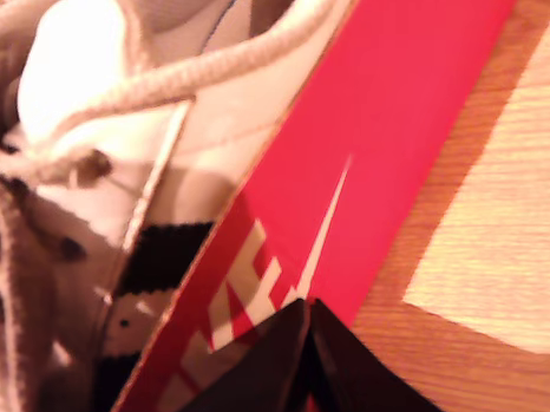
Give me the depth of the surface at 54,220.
approx. 10.2cm
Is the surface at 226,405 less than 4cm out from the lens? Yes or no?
no
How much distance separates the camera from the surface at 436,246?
approx. 17.2cm
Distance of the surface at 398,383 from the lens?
approx. 8.9cm
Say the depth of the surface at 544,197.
approx. 16.5cm
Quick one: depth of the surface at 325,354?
approx. 10.1cm
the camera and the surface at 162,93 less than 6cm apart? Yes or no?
no
